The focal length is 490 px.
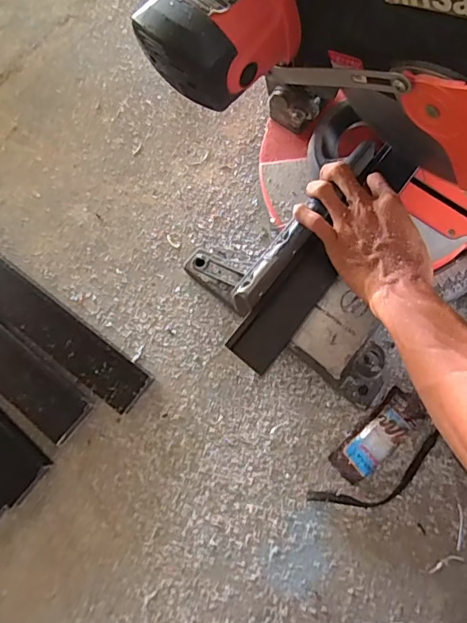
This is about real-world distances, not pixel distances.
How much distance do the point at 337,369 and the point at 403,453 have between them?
12.4 centimetres

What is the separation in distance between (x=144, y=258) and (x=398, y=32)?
397 mm

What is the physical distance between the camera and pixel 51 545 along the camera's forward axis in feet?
1.871

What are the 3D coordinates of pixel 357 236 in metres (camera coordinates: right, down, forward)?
(0.113, -0.068, 0.425)

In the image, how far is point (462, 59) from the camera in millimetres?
287

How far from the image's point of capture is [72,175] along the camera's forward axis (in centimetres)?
65.2

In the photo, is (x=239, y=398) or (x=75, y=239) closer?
(x=239, y=398)

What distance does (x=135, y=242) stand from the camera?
619mm

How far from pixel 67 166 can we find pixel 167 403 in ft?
1.069

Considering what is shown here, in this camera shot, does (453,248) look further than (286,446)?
No

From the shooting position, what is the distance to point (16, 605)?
563 mm

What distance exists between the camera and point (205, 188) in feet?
2.028

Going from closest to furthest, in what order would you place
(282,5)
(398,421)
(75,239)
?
(282,5), (398,421), (75,239)

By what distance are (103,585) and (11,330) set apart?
0.263 metres

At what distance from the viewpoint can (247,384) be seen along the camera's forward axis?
56.2cm

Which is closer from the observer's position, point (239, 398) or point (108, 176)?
point (239, 398)

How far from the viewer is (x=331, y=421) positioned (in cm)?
53.8

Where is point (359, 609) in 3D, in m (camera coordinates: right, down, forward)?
(0.123, 0.261, 0.504)

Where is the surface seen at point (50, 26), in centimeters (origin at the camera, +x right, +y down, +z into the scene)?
(-26.5, -41.9, 70.5)

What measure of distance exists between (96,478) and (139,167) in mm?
349

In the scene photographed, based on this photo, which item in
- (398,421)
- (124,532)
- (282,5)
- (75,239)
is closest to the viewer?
(282,5)

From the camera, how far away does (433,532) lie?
1.646 ft

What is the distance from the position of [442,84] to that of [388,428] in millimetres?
343
